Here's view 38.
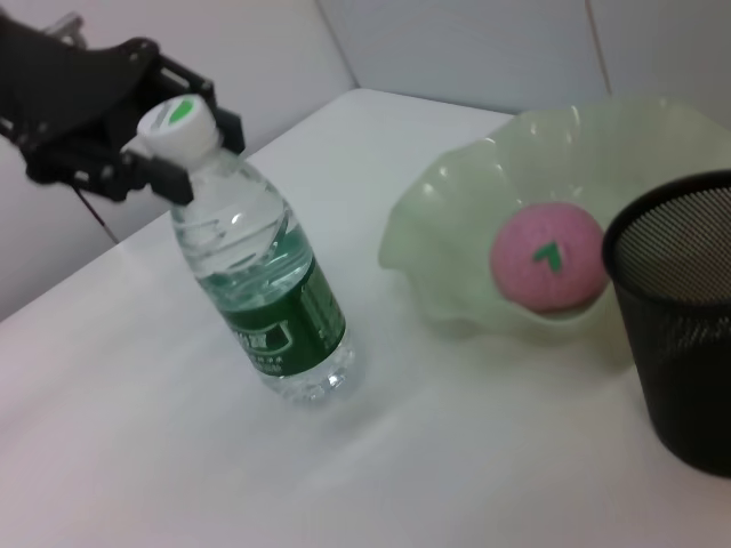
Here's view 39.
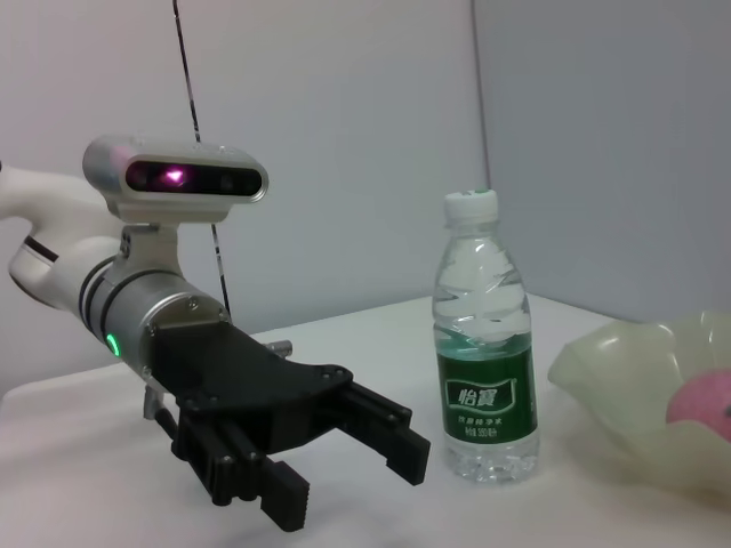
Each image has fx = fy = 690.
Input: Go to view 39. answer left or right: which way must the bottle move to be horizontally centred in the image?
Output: left
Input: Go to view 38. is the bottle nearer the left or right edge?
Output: left
